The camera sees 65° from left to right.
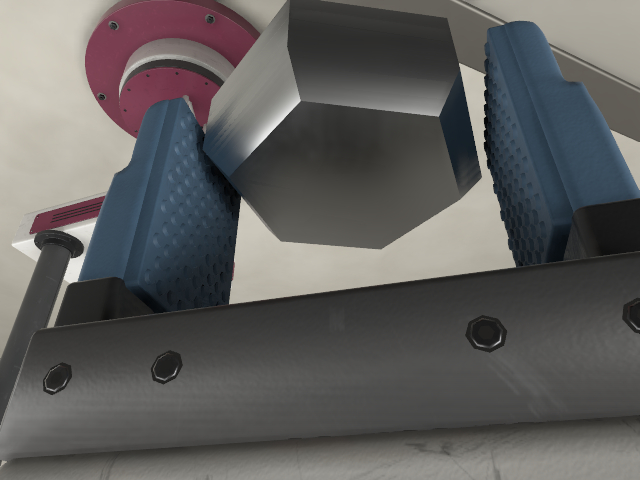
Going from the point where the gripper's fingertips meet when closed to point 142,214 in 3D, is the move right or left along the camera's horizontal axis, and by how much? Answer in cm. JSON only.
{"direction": "left", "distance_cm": 4.1}

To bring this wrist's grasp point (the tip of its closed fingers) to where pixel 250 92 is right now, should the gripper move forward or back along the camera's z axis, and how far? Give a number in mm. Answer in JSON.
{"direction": "back", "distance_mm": 22}

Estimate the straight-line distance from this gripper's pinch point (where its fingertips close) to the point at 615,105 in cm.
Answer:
49.6

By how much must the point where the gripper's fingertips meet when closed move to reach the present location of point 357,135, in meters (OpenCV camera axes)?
(0.002, 0.008, -0.024)

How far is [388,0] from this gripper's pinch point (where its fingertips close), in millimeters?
342

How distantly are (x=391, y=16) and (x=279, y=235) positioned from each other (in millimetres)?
60

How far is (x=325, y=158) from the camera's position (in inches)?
4.28

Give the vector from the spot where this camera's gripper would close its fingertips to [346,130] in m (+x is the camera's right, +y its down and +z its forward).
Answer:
(0.000, 0.007, -0.025)

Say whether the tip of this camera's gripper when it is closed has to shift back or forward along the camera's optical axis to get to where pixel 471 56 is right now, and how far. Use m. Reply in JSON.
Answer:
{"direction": "forward", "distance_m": 0.336}

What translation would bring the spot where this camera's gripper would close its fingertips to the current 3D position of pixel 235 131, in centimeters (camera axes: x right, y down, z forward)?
(-2.5, 0.5, -1.6)

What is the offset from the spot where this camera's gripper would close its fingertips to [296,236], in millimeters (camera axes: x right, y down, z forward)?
(-12, 28, 7)

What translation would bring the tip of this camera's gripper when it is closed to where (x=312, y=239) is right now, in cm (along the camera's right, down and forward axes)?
(-0.8, 2.9, 0.8)

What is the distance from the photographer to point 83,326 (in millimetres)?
79

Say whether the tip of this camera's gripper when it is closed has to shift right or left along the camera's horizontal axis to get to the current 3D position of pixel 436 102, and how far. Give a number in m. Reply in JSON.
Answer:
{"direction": "right", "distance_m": 0.018}

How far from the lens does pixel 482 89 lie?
5.054ft

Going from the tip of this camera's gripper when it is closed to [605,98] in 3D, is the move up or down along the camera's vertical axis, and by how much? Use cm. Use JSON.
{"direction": "up", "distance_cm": 11.3}

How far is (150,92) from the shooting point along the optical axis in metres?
1.35

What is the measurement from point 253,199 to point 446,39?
5.6cm

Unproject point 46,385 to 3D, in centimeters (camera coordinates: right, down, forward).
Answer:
(-4.0, 2.1, 7.4)

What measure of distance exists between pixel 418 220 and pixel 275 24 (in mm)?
58
